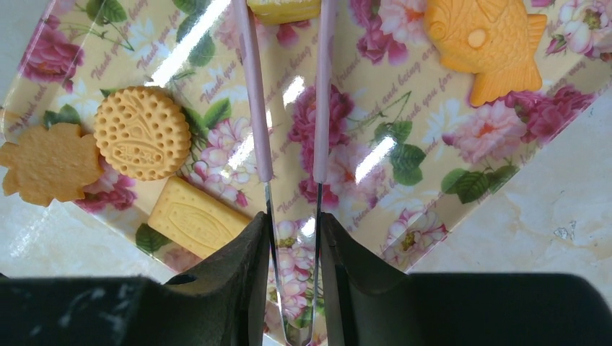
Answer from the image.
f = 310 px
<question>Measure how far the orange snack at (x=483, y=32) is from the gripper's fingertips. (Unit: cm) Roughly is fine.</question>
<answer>Approximately 11 centimetres.</answer>
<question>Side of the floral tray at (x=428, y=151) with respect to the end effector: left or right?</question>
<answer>Right, as far as I can tell.</answer>
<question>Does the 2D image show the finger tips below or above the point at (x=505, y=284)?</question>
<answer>In the 2D image, the finger tips are above the point at (x=505, y=284).</answer>
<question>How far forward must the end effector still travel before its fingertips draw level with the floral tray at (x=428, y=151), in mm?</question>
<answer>Roughly 30 millimetres.</answer>
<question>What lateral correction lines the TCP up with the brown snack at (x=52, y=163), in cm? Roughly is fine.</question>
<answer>Probably 12 centimetres left.</answer>
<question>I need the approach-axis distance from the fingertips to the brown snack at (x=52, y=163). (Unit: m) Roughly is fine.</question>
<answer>About 0.02 metres.</answer>
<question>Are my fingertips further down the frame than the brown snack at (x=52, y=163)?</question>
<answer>Yes.</answer>
